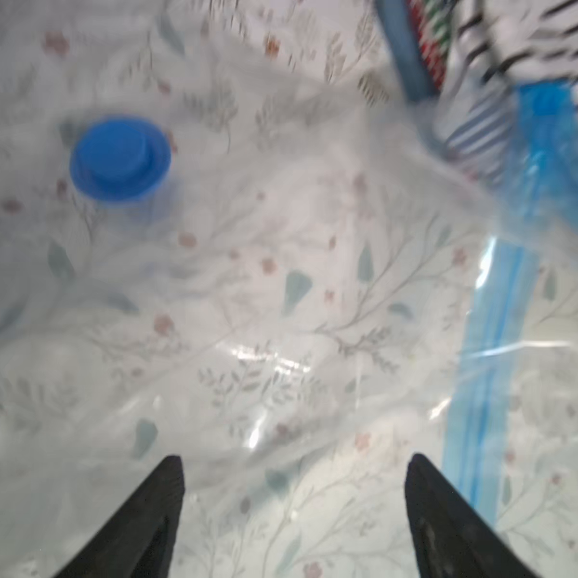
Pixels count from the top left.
To center on the round blue valve cap at pixel 121,155, the arm must translate left.
Only counting the approach direction, the round blue valve cap at pixel 121,155 is forward of the fingertip plane by 124mm.
